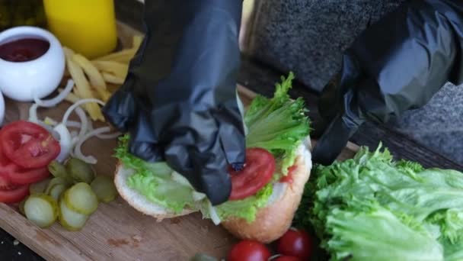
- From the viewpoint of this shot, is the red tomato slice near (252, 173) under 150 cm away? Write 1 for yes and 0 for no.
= 1
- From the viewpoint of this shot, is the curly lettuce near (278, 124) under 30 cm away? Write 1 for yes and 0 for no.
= 0
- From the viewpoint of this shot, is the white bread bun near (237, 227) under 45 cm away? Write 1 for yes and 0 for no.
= 0
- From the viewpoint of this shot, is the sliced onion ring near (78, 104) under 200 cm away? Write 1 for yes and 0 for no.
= 1
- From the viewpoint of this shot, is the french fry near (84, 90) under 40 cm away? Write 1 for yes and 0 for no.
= 0
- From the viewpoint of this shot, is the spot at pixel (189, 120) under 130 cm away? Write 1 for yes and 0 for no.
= 1
